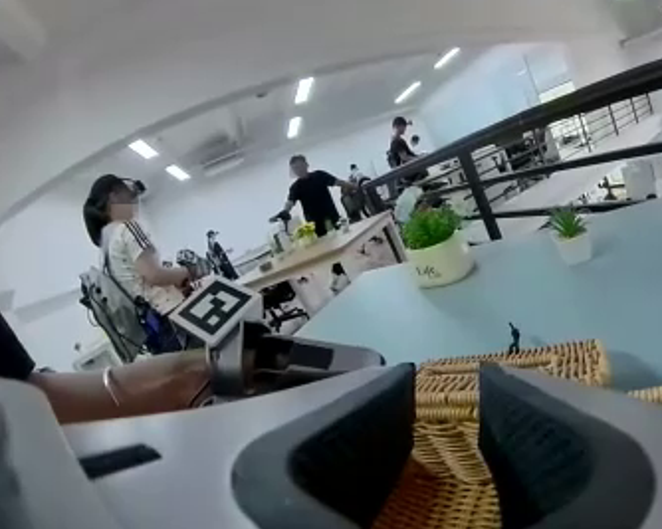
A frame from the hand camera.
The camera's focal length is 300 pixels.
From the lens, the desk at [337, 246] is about 1.67 m away.
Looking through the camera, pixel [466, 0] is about 2.47 m away.
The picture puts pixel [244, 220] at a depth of 5.92 m.
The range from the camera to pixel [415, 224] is 0.51 m.
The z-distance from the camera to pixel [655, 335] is 0.17 m.
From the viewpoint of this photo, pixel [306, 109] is 5.36 m away.
